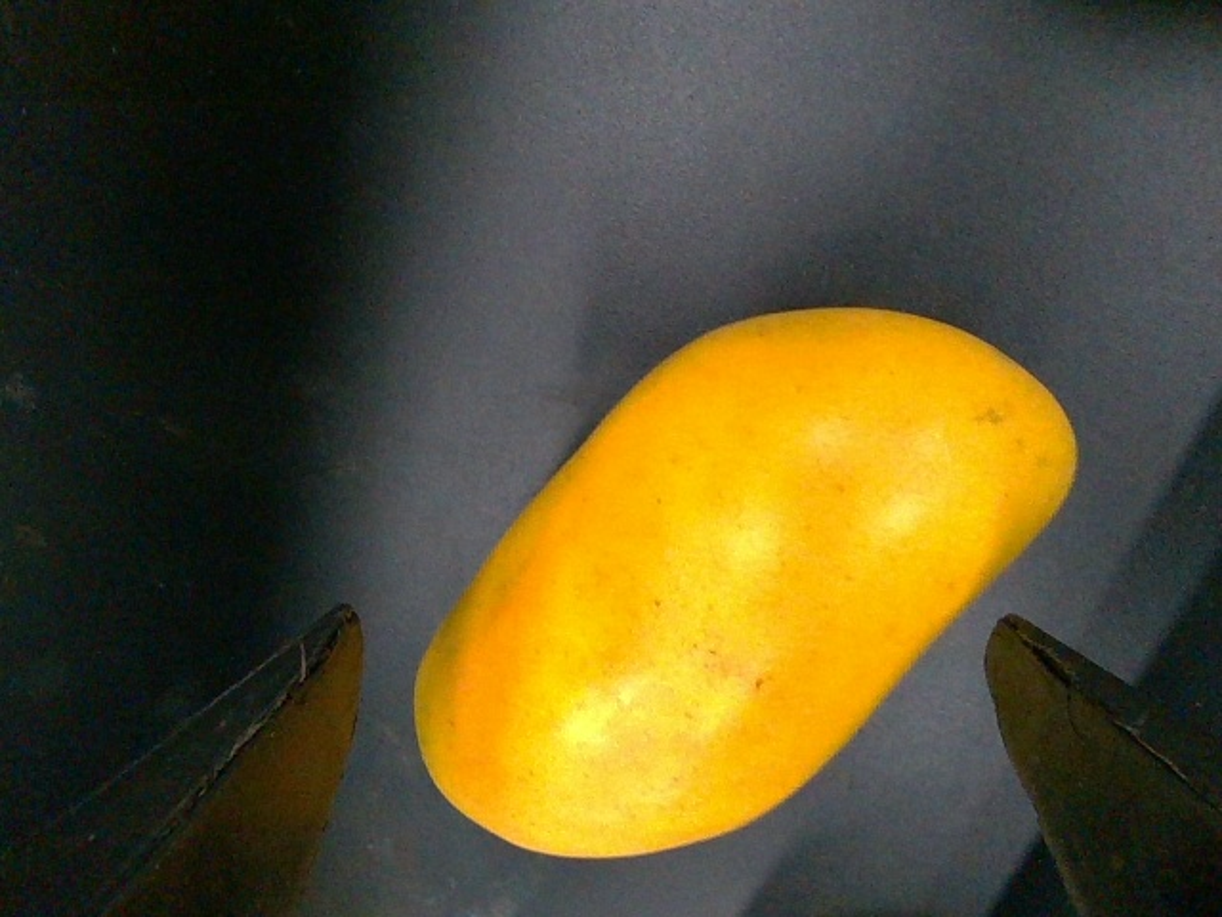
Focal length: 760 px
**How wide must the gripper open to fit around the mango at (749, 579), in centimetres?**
5.7 centimetres

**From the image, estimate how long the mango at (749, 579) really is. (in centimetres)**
10.2 centimetres

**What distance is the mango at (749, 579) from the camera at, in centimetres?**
9.6 centimetres

